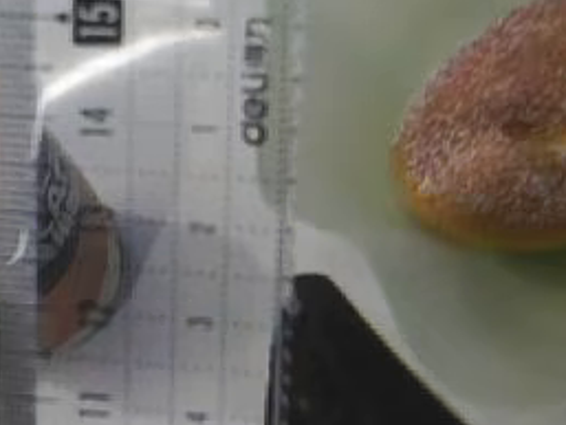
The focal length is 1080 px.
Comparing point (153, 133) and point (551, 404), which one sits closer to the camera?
point (153, 133)

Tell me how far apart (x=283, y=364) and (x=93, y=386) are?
20 millimetres

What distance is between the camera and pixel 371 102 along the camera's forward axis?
0.328m

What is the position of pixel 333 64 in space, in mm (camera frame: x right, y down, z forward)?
(15, -44, 324)

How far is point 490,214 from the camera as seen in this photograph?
0.959ft

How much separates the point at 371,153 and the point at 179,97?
0.217 metres

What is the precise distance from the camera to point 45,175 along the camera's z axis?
0.106 meters

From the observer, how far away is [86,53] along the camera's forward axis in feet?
0.336

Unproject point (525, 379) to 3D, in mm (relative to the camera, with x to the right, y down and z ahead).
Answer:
(55, 38, 269)

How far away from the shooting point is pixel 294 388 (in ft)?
0.351

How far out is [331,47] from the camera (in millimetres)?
325

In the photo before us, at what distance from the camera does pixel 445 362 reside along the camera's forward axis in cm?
26.8

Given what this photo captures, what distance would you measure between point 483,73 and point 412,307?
63 mm

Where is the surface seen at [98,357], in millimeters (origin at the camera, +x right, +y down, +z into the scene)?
(-19, 15, 111)

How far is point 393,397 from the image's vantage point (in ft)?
0.309

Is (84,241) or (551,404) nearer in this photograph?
(84,241)

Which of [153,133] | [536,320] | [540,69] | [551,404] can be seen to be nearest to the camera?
[153,133]

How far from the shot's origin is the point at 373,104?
12.90 inches

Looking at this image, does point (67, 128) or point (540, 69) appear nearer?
point (67, 128)

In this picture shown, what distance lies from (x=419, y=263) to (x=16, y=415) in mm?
191

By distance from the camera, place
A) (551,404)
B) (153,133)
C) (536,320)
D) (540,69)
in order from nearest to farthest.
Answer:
(153,133) → (551,404) → (540,69) → (536,320)

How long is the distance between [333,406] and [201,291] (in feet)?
0.071
